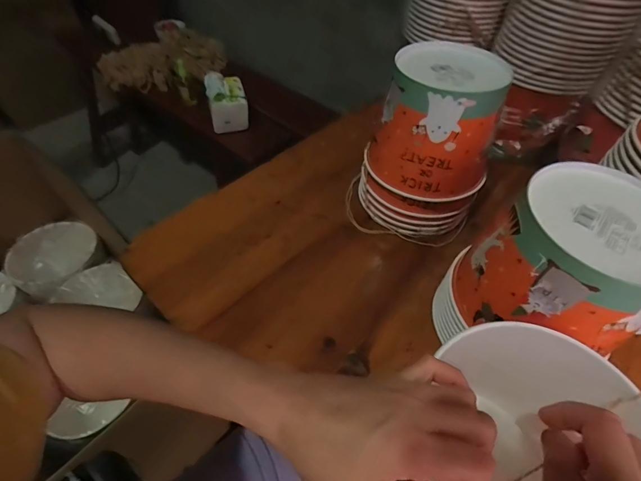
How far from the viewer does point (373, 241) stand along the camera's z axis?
19.57 inches

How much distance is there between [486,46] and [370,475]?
61.6cm

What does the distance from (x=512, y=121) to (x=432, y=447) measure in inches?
21.44

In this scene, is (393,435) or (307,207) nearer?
(393,435)

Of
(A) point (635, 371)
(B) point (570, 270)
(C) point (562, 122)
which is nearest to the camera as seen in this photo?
(B) point (570, 270)

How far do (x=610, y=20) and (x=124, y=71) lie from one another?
1.077 metres

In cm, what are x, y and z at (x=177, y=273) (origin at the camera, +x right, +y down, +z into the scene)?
(-17.2, 4.0, 43.0)

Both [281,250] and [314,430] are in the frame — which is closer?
[314,430]

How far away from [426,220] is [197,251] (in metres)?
0.303

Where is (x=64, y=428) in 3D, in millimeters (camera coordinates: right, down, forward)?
(-394, 290, 551)

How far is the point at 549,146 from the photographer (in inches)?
22.25

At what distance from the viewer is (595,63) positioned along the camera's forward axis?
0.480 meters

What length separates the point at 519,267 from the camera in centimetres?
29.1

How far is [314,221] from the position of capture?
51.2 centimetres

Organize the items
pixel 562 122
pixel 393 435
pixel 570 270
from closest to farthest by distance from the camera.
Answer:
pixel 393 435
pixel 570 270
pixel 562 122

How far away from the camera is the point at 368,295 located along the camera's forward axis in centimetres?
44.4

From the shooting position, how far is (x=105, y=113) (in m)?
1.405

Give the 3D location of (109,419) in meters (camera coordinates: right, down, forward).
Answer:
(-0.336, 0.286, 0.570)

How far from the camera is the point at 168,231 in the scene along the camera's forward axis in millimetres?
449

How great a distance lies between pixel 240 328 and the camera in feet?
1.329

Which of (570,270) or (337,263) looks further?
(337,263)

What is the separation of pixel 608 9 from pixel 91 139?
1.605m

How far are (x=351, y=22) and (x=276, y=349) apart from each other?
3.760ft
